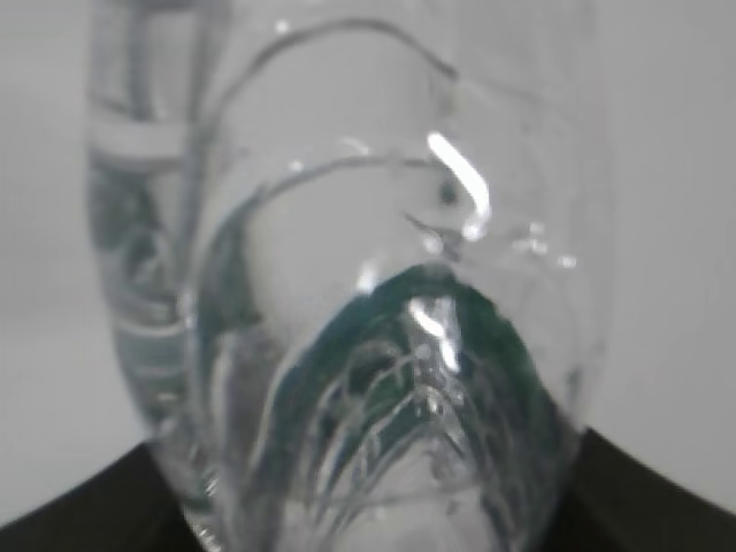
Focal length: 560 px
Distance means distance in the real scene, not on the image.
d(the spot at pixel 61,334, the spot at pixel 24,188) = 91 millimeters
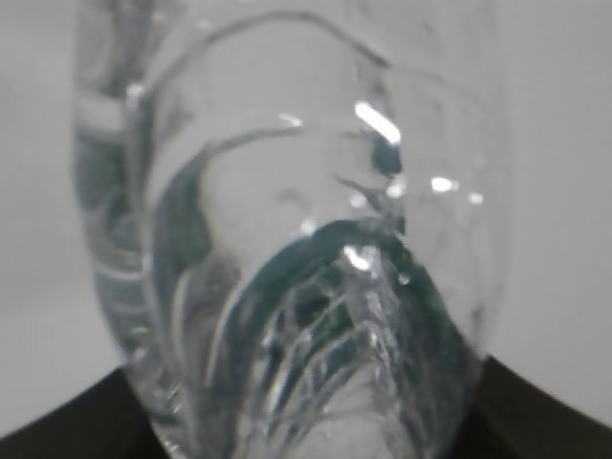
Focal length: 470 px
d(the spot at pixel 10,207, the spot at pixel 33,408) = 139 millimeters
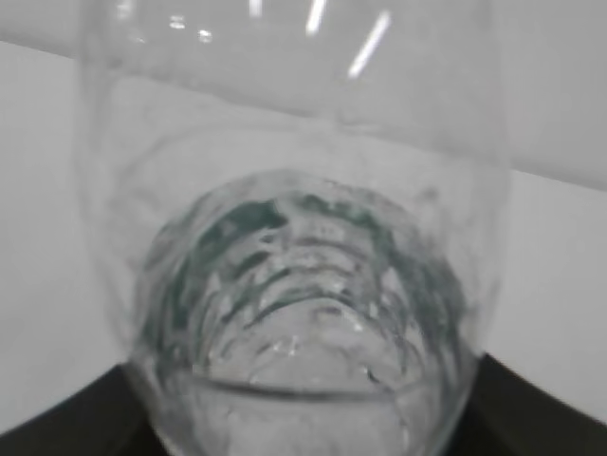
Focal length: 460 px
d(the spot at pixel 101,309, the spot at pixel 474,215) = 290 millimeters
